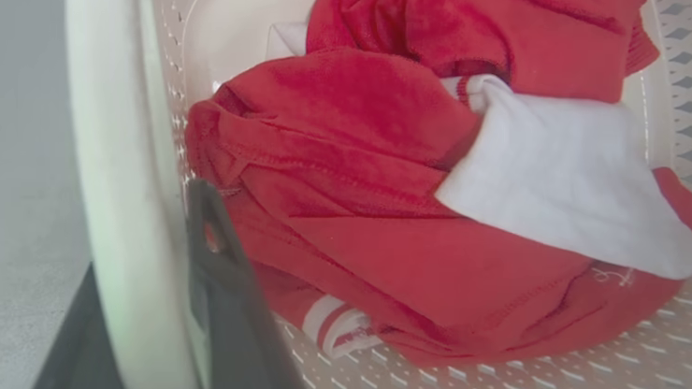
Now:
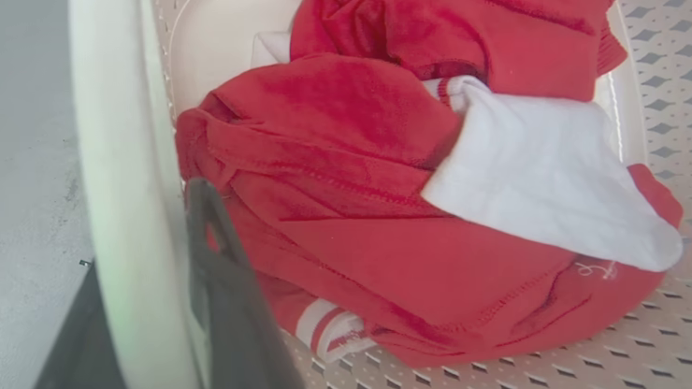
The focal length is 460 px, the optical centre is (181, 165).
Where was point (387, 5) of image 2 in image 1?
moved
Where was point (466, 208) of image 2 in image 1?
moved
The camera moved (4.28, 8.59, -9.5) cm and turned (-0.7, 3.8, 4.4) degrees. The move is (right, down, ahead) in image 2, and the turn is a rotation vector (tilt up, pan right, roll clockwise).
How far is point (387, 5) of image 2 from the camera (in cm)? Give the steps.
Same point in image 1: it moved, so can't triangulate
Depth by eye ≈ 22.3 cm
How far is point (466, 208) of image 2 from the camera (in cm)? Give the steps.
Same point in image 1: it moved, so can't triangulate
Depth by eye ≈ 20.5 cm
